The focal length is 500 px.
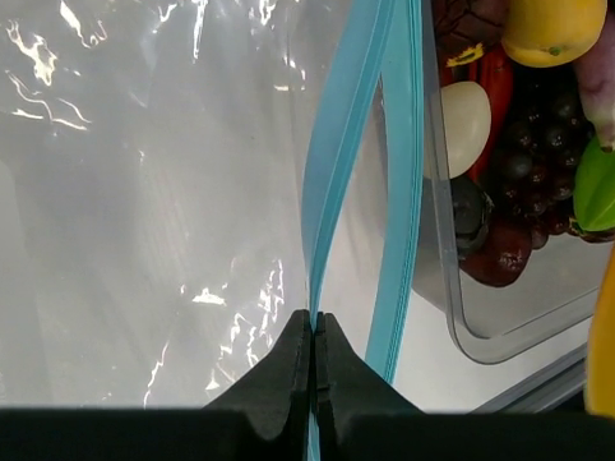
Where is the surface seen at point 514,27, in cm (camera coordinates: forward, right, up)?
(29.5, 12.2, 11.9)

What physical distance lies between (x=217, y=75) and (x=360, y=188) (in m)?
0.12

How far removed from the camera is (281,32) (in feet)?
0.99

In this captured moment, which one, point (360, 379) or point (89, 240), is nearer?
point (360, 379)

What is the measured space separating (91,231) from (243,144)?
0.322 feet

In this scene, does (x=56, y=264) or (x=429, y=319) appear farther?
(x=429, y=319)

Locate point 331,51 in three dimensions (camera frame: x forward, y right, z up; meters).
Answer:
(0.317, 0.015, 0.111)

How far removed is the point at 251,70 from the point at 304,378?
0.24 meters

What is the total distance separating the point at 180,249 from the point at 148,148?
0.195ft

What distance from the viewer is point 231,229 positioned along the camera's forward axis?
0.30m

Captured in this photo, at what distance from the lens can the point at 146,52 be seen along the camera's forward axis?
0.887 feet

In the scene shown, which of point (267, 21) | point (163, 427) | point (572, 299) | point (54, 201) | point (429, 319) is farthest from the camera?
point (429, 319)

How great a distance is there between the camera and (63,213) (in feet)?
0.86

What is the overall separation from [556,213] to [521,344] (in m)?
0.12

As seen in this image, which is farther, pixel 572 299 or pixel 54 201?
pixel 572 299

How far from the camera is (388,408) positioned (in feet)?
0.25

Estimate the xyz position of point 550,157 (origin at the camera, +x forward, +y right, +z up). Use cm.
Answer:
(34.6, 17.1, 5.1)

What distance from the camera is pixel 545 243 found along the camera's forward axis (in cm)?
37.6

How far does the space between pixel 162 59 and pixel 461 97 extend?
6.53 inches

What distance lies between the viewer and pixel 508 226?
1.118 ft

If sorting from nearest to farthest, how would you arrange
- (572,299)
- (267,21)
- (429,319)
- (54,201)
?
(54,201), (267,21), (572,299), (429,319)

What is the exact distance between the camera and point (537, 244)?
372mm

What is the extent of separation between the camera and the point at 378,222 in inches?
13.86
